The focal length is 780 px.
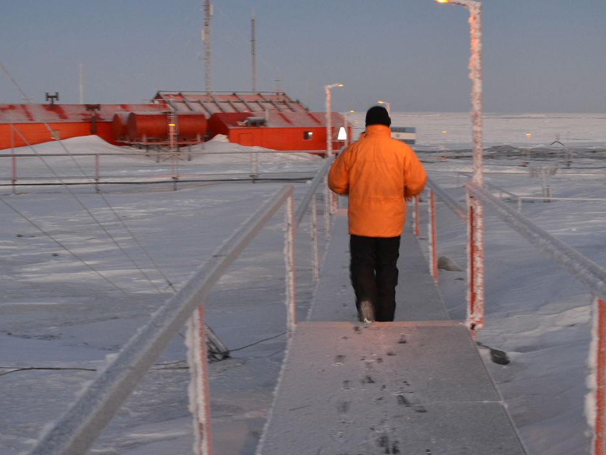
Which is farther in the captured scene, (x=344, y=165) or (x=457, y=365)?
(x=344, y=165)

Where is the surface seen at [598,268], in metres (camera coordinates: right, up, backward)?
(0.78, -0.11, -2.05)

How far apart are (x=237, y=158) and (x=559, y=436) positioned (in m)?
32.1

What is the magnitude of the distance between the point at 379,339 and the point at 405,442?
1.36 meters

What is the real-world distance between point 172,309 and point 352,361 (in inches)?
84.4

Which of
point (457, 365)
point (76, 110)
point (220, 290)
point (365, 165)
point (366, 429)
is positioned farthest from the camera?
point (76, 110)

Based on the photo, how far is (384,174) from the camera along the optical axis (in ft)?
15.7

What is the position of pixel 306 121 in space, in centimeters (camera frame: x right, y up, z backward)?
(17, 529, -3869)

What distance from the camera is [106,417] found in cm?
131

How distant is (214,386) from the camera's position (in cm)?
529

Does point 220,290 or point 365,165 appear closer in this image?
point 365,165

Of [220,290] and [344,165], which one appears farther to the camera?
[220,290]

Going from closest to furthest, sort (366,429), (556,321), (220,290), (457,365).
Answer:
(366,429)
(457,365)
(556,321)
(220,290)

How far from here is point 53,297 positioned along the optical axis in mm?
8801

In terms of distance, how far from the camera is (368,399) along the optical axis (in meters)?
3.38

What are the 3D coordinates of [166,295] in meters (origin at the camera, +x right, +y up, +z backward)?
(-1.52, -0.76, -8.69)

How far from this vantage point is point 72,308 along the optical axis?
8.28 metres

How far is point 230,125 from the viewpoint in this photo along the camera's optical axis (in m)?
36.6

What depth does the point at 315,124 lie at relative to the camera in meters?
38.6

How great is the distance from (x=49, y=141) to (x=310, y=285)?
28906 mm

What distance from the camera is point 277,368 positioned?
5708mm

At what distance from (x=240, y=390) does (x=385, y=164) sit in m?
1.76

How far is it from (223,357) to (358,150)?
84.0 inches
